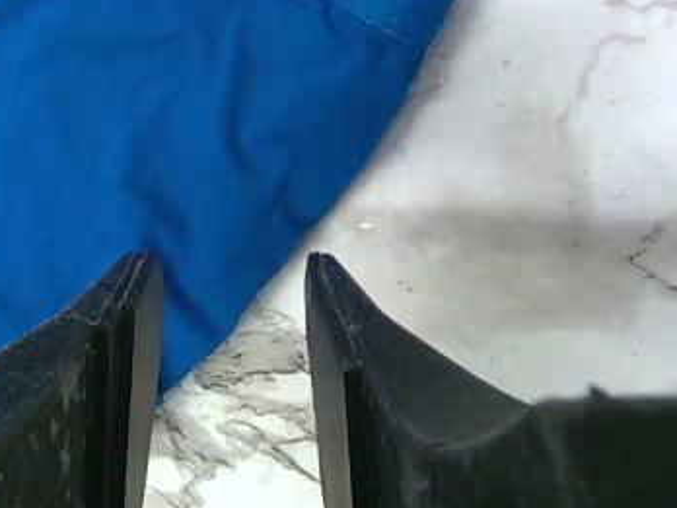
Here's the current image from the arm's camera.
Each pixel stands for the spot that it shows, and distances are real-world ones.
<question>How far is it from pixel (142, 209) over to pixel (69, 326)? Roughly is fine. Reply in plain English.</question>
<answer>Looks like 106 mm.</answer>
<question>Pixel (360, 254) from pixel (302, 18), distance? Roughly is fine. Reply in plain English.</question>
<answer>62 mm or so.</answer>
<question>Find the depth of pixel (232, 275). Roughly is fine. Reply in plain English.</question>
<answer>About 204 mm from the camera.</answer>
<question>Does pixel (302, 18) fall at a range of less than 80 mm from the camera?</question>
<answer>nope</answer>
